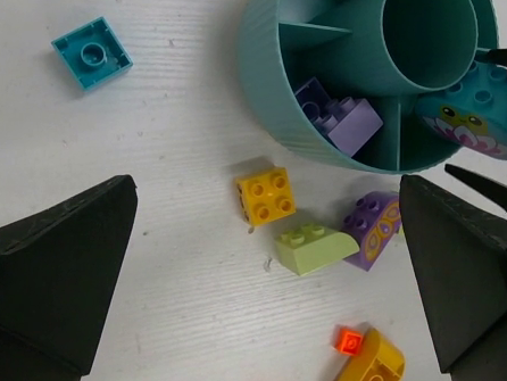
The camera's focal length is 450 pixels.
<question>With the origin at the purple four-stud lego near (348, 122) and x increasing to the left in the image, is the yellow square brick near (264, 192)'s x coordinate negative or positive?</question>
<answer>positive</answer>
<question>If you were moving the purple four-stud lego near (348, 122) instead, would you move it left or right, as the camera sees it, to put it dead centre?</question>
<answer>left</answer>
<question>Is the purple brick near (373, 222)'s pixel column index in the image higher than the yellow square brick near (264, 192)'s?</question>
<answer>yes</answer>
